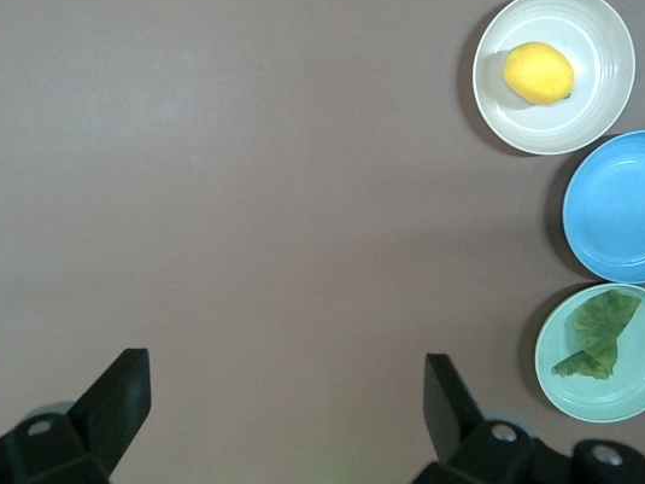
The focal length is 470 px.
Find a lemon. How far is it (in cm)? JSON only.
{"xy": [537, 74], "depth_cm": 52.2}
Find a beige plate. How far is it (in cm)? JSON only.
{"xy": [597, 35], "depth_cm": 56.5}
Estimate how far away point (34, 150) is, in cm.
58.9
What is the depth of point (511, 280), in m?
0.624
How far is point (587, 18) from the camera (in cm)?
56.0
